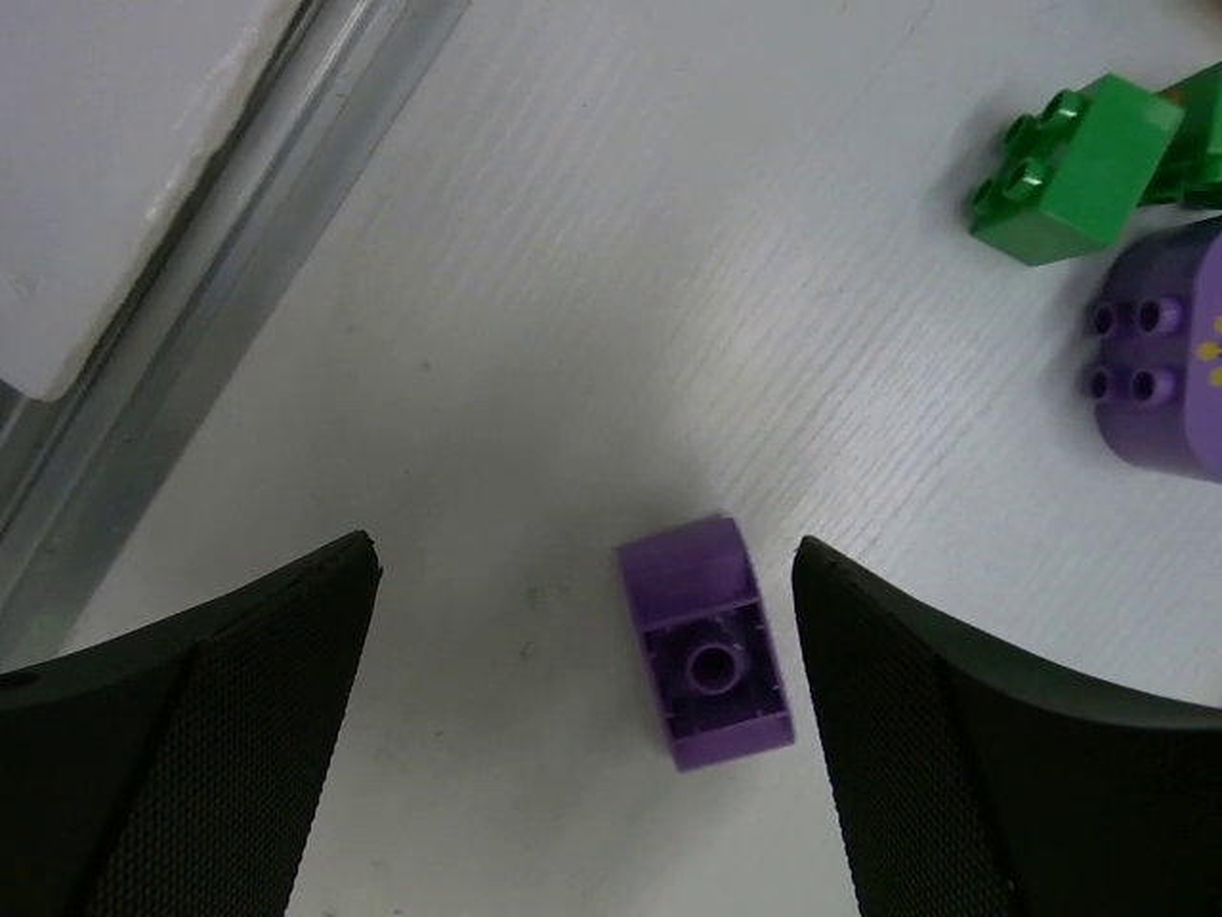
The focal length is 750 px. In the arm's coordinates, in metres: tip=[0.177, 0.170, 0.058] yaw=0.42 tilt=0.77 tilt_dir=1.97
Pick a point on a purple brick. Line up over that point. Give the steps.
Purple brick: at (703, 642)
Where the gripper would land: (584, 509)
Offset right in the image ≈ 0.030 m
Offset up in the image ≈ -0.029 m
Image right, in the arm's axes = (cos(yaw), sin(yaw)) = (cos(0.42), sin(0.42)) = (0.913, 0.408)
Image up, in the arm's axes = (-sin(yaw), cos(yaw)) = (-0.408, 0.913)
Move = offset right * image right + offset up * image up = 0.030 * (0.913, 0.408) + (-0.029) * (-0.408, 0.913) = (0.039, -0.014) m
Target = tip + move = (0.177, 0.170) + (0.039, -0.014) = (0.216, 0.156) m
Length of the move = sqrt(0.039^2 + (-0.014)^2) = 0.041 m
Lined up before the move (within 0.02 m)? 0.041 >= 0.02, so no
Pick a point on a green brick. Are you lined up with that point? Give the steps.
Green brick: at (1070, 163)
Where the gripper would land: (584, 509)
Offset right in the image ≈ 0.105 m
Offset up in the image ≈ 0.080 m
Image right, in the arm's axes = (cos(yaw), sin(yaw)) = (cos(0.42), sin(0.42)) = (0.913, 0.408)
Image up, in the arm's axes = (-sin(yaw), cos(yaw)) = (-0.408, 0.913)
Move = offset right * image right + offset up * image up = 0.105 * (0.913, 0.408) + 0.080 * (-0.408, 0.913) = (0.063, 0.116) m
Target = tip + move = (0.177, 0.170) + (0.063, 0.116) = (0.240, 0.286) m
Length of the move = sqrt(0.063^2 + 0.116^2) = 0.132 m
Lined up (within 0.02 m)? 0.132 >= 0.02, so no
